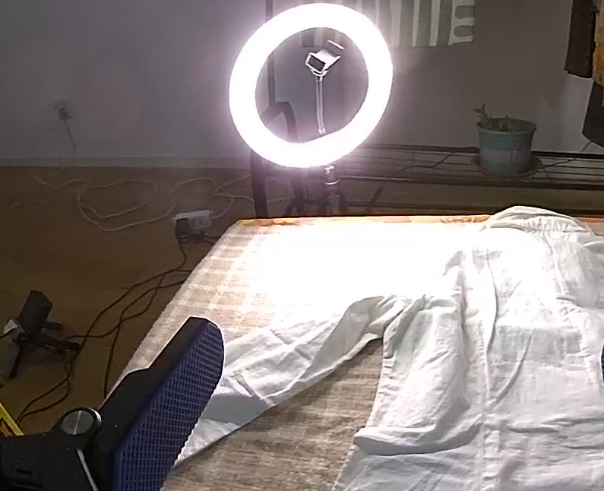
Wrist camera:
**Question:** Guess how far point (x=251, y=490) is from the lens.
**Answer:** 0.385 m.

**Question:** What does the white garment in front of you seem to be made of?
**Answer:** Thin woven fabric

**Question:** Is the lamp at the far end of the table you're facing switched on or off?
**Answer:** The lamp is switched on and shining brightly.

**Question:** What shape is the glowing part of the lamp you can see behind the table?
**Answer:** It is shaped like a ring.

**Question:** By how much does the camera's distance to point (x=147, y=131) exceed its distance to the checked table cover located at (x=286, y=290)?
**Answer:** 1.119 m.

